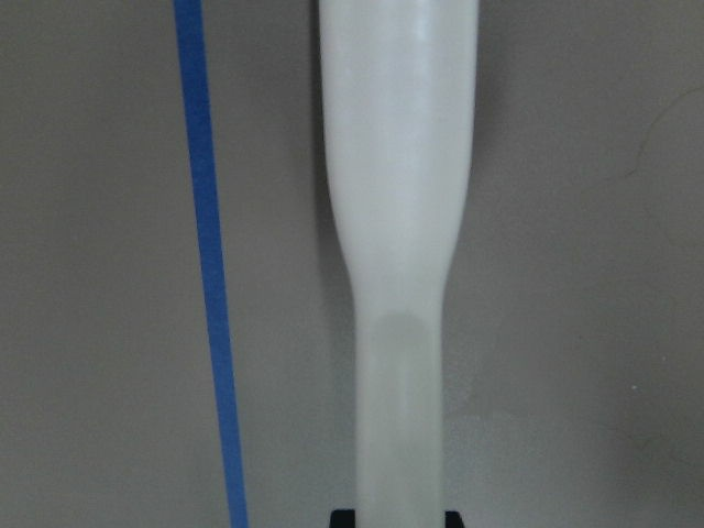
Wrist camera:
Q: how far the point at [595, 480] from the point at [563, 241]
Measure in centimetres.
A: Straight line: 14.1 centimetres.
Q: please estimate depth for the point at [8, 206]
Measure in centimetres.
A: 21.3 centimetres or so.
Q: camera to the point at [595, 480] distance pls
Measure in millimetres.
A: I'd estimate 269 millimetres.
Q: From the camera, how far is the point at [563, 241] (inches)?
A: Roughly 8.5 inches.
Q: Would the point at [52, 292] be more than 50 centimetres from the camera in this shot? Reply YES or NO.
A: NO
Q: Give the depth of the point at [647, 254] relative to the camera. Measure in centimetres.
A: The depth is 21.6 centimetres.
